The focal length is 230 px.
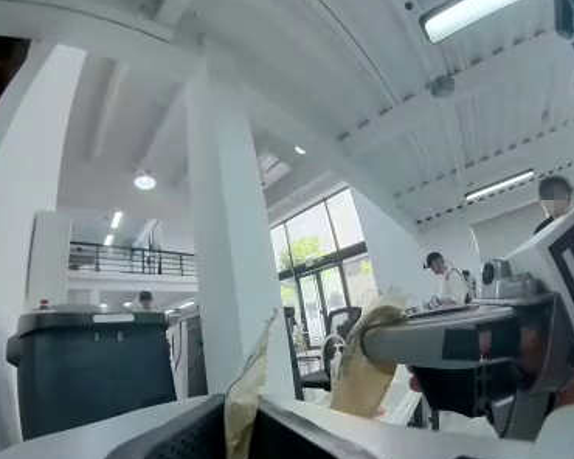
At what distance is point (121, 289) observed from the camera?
4632 millimetres

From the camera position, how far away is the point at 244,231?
0.798m

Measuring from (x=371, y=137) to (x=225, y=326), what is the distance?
7.608ft

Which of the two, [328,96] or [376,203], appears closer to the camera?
[328,96]

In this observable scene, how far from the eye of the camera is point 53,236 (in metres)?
1.142

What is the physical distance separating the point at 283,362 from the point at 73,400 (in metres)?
0.664

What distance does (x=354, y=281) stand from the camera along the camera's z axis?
6082mm

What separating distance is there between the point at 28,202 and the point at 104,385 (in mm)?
1262

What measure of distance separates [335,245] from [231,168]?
5.820 m

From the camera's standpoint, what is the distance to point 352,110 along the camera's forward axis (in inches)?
85.98

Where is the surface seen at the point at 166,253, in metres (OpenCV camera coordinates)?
(-3.323, 0.592, 5.909)

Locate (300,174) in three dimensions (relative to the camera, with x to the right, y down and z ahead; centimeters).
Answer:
(34.8, -139.9, 609.6)

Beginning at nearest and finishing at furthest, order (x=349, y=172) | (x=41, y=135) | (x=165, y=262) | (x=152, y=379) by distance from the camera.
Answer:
(x=152, y=379), (x=41, y=135), (x=349, y=172), (x=165, y=262)

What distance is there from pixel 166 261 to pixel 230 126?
5981mm

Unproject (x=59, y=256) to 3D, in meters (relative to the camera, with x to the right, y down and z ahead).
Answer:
(-1.532, 0.115, 1.125)

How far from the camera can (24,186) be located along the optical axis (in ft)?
2.485

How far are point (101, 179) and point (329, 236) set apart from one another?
619.4 centimetres

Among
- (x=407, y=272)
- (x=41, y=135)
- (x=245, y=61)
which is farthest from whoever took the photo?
(x=407, y=272)

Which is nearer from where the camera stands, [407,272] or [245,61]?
[245,61]

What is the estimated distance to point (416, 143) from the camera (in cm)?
275.6

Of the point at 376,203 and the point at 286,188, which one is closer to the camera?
the point at 376,203

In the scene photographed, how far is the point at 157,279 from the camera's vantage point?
549.7 centimetres

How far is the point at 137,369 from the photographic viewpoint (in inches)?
22.05
